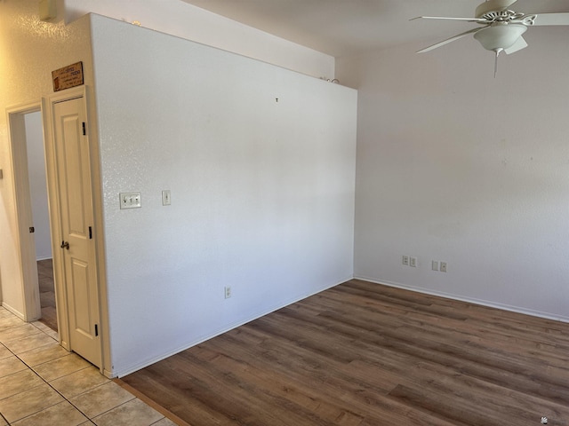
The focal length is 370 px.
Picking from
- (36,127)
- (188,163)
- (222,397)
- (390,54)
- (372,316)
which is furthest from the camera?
(36,127)

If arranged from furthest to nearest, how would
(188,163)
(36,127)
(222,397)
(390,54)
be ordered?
1. (36,127)
2. (390,54)
3. (188,163)
4. (222,397)

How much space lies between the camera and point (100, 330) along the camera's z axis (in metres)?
2.70

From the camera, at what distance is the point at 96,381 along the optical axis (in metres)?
2.66

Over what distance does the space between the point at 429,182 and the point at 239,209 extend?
2.39 metres

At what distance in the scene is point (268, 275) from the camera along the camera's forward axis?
156 inches

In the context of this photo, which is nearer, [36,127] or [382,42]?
[382,42]

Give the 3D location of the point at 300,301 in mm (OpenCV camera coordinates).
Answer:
(191, 1029, 4344)

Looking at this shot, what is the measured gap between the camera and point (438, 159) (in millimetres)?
4406

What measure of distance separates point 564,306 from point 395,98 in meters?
2.92

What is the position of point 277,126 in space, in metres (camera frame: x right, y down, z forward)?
(-0.07, -0.90, 3.88)

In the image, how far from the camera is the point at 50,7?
2684 millimetres

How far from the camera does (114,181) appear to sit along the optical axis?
2.61 metres

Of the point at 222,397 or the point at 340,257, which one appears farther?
the point at 340,257

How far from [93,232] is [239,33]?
2500mm

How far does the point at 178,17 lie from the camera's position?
3.33 meters

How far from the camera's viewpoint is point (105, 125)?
2.54 meters

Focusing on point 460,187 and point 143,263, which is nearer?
point 143,263

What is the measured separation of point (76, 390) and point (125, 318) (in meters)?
0.55

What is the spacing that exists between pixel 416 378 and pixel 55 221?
10.0 feet

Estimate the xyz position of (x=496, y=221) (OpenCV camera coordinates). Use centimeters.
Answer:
(231, 9, 407)

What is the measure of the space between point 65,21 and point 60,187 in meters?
1.20

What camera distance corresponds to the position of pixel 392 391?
8.45 ft
